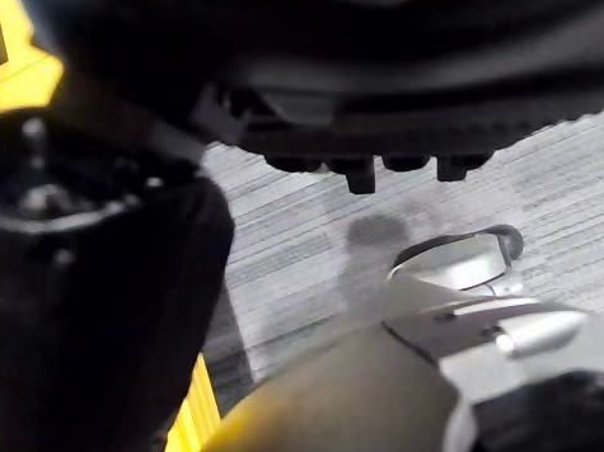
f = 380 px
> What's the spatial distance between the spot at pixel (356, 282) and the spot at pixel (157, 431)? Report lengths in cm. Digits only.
61.4
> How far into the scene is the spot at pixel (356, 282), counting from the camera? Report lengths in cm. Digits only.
65.4
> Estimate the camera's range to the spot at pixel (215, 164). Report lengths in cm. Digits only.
73.7
